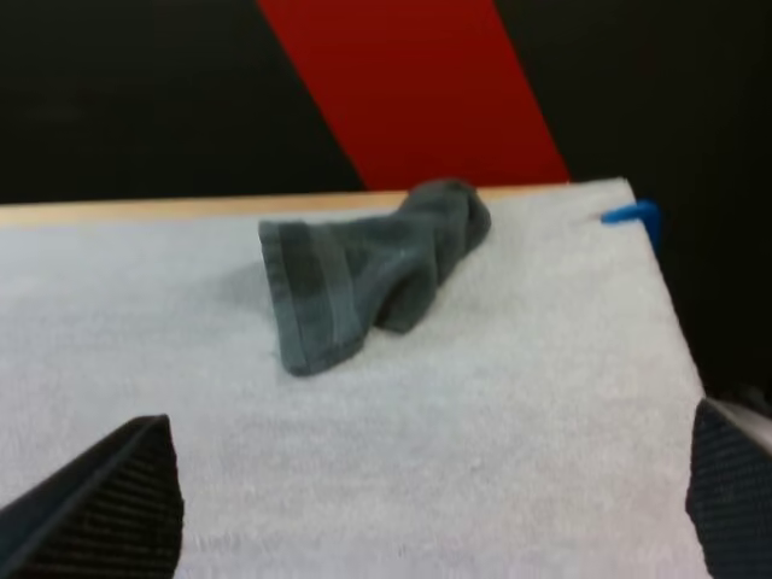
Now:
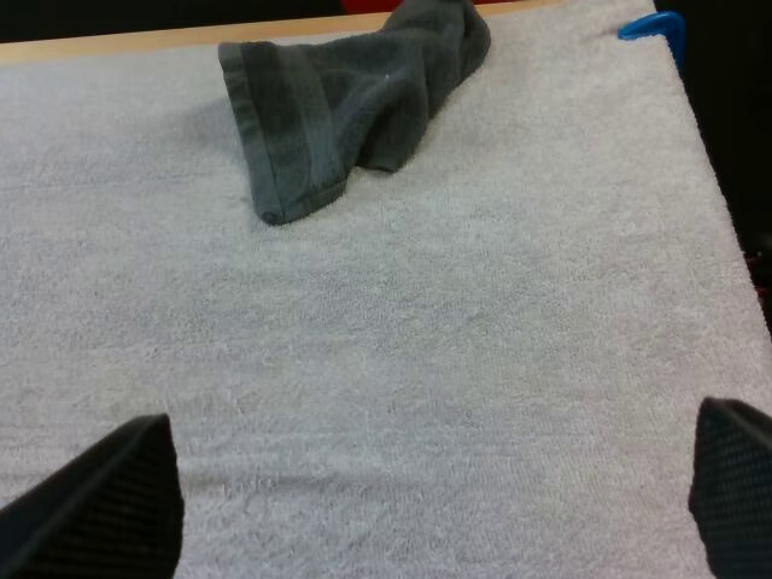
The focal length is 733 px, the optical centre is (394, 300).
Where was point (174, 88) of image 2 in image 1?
[213, 252]
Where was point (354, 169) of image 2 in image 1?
[371, 329]
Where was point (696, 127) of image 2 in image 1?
[670, 303]
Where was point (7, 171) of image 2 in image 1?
[61, 322]
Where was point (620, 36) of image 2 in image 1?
[603, 222]
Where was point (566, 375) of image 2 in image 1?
[558, 525]
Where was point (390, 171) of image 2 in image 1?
[402, 333]
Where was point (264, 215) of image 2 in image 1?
[291, 368]
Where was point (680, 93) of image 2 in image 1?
[656, 273]
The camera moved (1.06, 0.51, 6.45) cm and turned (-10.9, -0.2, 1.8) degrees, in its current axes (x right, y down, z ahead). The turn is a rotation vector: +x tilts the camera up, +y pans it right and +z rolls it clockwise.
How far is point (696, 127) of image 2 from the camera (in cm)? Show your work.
In image 1: (670, 303)
Lens distortion: small
Without the rotation = (670, 303) rotated by (10.9, 0.2, -1.8) degrees = (676, 153)
Disparity in y = 153 - 127 = 26 px
Pixels from centre = 153 - 300 = -147 px
Depth = (focal length × move down - pixels from centre × move ahead) / disparity = (733 × 0.51 - (-147) × 6.45) / 26 = (373.83 - (-948.15)) / 26 = 1321.98 / 26 = 50.8 cm
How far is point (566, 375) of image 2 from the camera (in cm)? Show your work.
In image 1: (558, 525)
Lens distortion: small
Without the rotation = (558, 525) rotated by (10.9, 0.2, -1.8) degrees = (559, 374)
Disparity in x = 559 - 566 = -7 px, too small to triangulate
Depth by eye ≈ 38.6 cm
